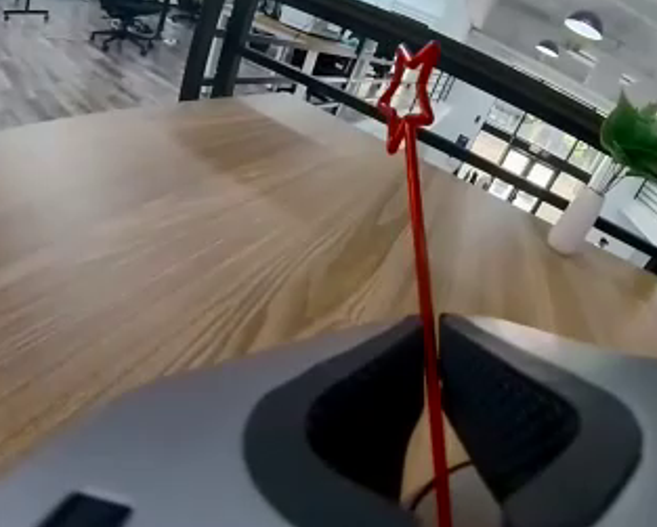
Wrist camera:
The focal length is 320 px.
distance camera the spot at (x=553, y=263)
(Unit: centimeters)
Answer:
about 43.4 cm
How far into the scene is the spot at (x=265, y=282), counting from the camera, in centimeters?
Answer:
about 27.2 cm
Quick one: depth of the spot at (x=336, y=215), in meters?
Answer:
about 0.371 m
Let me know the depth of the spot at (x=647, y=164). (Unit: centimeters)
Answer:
about 27.3 cm
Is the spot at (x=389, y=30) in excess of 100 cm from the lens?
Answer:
no
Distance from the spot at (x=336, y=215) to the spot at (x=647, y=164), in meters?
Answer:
about 0.426 m
